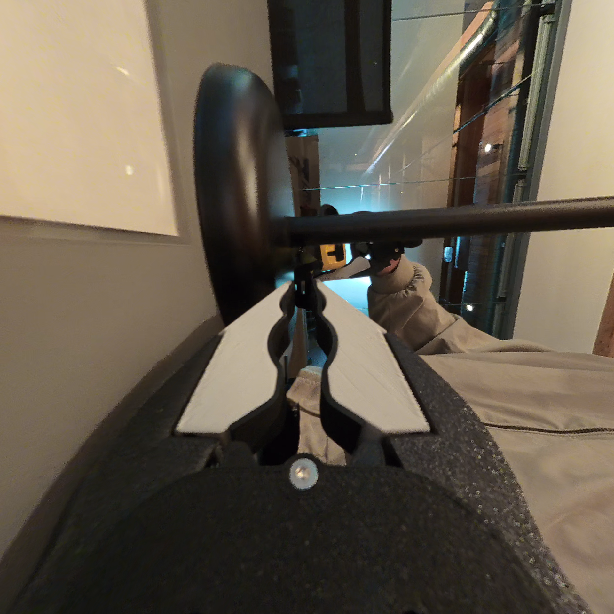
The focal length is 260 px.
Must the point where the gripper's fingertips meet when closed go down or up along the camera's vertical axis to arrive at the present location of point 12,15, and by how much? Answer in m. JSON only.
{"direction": "up", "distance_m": 0.047}

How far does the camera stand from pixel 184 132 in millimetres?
122

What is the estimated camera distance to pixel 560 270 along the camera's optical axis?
1906 millimetres

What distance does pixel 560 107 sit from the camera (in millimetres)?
1626

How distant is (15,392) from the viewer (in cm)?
5.4

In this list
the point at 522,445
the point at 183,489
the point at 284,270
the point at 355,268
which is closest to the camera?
the point at 183,489

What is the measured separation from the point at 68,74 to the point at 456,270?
3.245m

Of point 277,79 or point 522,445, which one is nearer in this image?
point 522,445

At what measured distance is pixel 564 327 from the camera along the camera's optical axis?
2023 millimetres

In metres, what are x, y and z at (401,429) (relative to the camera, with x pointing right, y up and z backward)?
(0.023, -0.030, -0.064)

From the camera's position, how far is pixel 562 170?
5.654ft

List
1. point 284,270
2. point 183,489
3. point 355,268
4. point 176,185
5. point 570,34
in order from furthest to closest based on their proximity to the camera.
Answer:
point 570,34 > point 355,268 > point 284,270 > point 176,185 > point 183,489

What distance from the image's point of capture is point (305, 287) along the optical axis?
0.451 ft

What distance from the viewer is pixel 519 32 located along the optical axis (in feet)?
7.050

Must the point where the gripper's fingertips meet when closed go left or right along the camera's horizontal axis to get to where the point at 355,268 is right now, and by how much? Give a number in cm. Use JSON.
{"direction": "right", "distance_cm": 7.9}

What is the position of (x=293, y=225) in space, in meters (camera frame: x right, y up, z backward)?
(-0.012, 0.075, -0.236)

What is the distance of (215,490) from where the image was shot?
0.049 m

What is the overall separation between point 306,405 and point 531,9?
286.2 cm

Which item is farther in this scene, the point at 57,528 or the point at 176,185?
the point at 176,185

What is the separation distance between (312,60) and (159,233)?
0.744m

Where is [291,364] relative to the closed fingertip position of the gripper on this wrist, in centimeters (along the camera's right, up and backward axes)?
(-5.5, -21.5, -74.7)

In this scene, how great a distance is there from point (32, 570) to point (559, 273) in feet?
8.850

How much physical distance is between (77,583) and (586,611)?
7.8cm

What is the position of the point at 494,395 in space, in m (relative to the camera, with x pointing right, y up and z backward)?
(0.237, -0.112, -0.325)

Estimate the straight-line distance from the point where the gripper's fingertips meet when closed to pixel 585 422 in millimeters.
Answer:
350

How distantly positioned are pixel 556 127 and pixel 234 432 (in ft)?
8.412

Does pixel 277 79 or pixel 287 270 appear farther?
pixel 277 79
